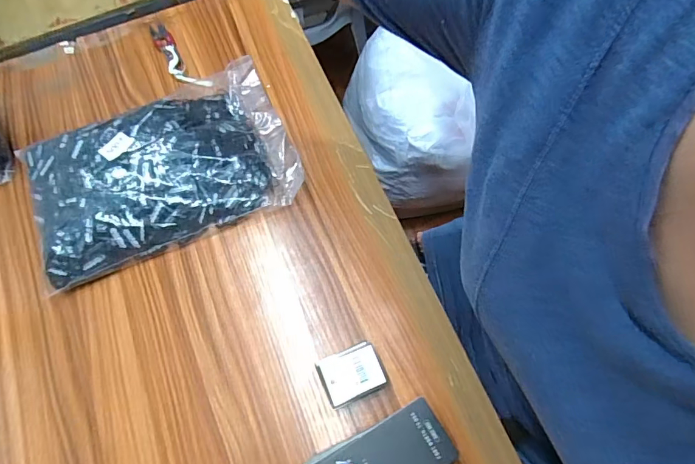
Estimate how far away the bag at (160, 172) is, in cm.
46.2
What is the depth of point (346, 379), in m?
0.374
